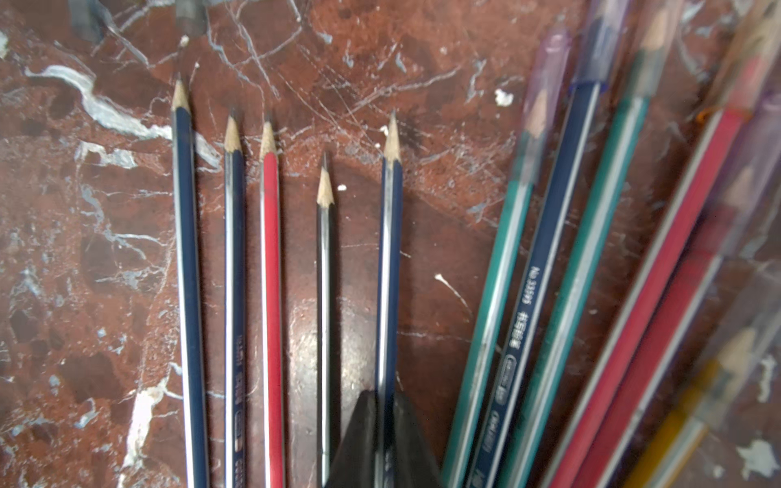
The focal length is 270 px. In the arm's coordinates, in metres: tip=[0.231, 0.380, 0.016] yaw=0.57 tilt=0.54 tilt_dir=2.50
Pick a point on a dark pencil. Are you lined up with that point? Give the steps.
Dark pencil: pixel (193, 390)
Where the gripper would land: (383, 402)
Error right in the image ≈ -0.078 m
Error up in the image ≈ -0.003 m
Image right, in the arm's axes = (cos(yaw), sin(yaw)) = (cos(0.57), sin(0.57)) = (0.842, 0.540)
Image up, in the arm's axes = (-sin(yaw), cos(yaw)) = (-0.540, 0.842)
Move = error right × image right + error up × image up = -0.078 × (0.842, 0.540) + (-0.003) × (-0.540, 0.842) = (-0.064, -0.045) m
Target = tip + move = (0.231, 0.380) + (-0.064, -0.045) = (0.167, 0.335) m
Length of the move = √((-0.064)² + (-0.045)²) = 0.078 m
Lined up (within 0.02 m)? 0.078 ≥ 0.02, so no
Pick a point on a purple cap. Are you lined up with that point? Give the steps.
Purple cap: pixel (595, 44)
Where the gripper would land: (383, 402)
Error right in the image ≈ 0.065 m
Error up in the image ≈ 0.108 m
Image right, in the arm's axes = (cos(yaw), sin(yaw)) = (cos(0.57), sin(0.57)) = (0.842, 0.540)
Image up, in the arm's axes = (-sin(yaw), cos(yaw)) = (-0.540, 0.842)
Move = error right × image right + error up × image up = 0.065 × (0.842, 0.540) + 0.108 × (-0.540, 0.842) = (-0.004, 0.126) m
Target = tip + move = (0.231, 0.380) + (-0.004, 0.126) = (0.227, 0.506) m
Length of the move = √((-0.004)² + 0.126²) = 0.126 m
Lined up (within 0.02 m)? 0.126 ≥ 0.02, so no
